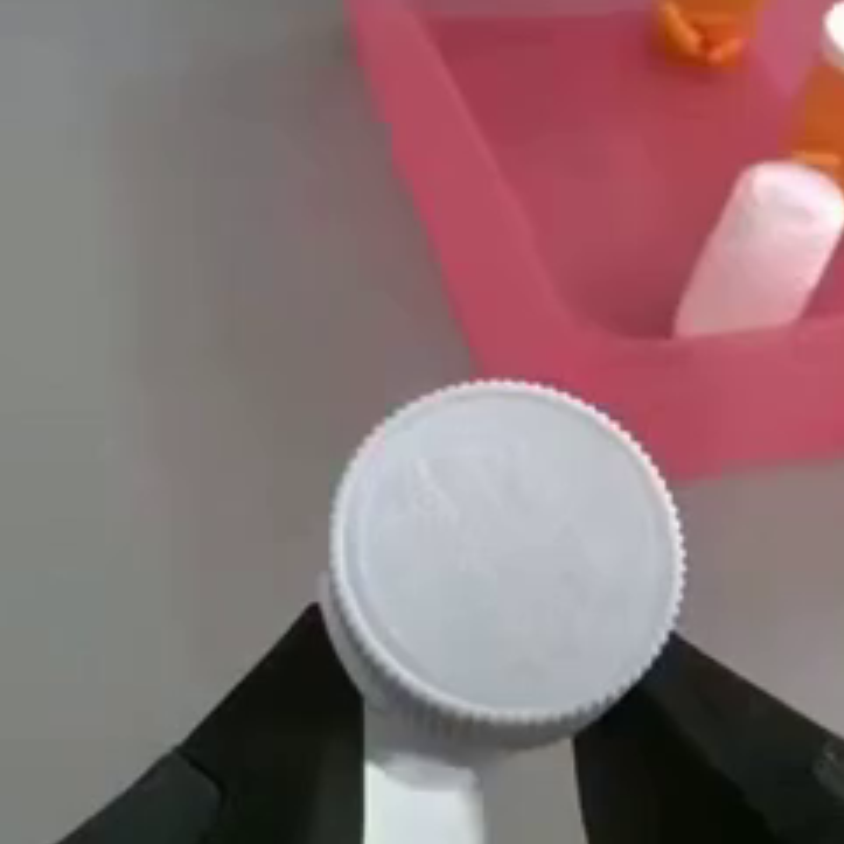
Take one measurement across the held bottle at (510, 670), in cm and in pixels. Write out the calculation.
Real size ≈ 2.1 cm
Edge pixels: (356, 685), (656, 656)
Size in the image = √((656 − 356)² + (685 − 656)²) = 301 px
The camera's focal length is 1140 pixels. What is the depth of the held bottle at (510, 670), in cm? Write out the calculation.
Depth = focal length × real size ÷ size in the image = 1140 × 2.1 ÷ 301 = 8.0 cm
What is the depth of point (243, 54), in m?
0.429
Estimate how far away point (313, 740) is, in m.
0.076
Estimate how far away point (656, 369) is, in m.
0.271
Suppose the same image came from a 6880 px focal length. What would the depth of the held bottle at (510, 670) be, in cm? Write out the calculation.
Depth = focal length × real size ÷ size in the image = 6880 × 2.1 ÷ 301 = 48.0 cm
